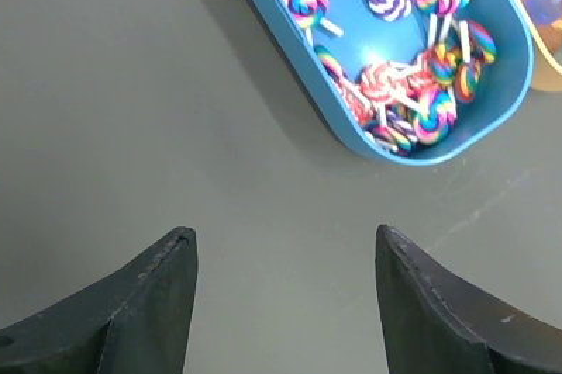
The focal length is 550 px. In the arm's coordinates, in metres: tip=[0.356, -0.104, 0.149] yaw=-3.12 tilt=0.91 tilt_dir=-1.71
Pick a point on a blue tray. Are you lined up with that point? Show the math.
Blue tray: at (372, 40)
Going straight down, the gripper lands at: (236, 215)
Gap right in the image ≈ 0.071 m
Gap up in the image ≈ 0.090 m
Image right, in the arm's axes = (cos(yaw), sin(yaw)) = (cos(-3.12), sin(-3.12)) = (-1.000, -0.022)
Image up, in the arm's axes = (-sin(yaw), cos(yaw)) = (0.022, -1.000)
Move = gap right × image right + gap up × image up = 0.071 × (-1.000, -0.022) + 0.090 × (0.022, -1.000) = (-0.069, -0.092) m
Goal = tip + move = (0.356, -0.104) + (-0.069, -0.092) = (0.287, -0.196) m
Distance to move = √((-0.069)² + (-0.092)²) = 0.115 m
Lined up (within 0.02 m)? 0.115 ≥ 0.02, so no
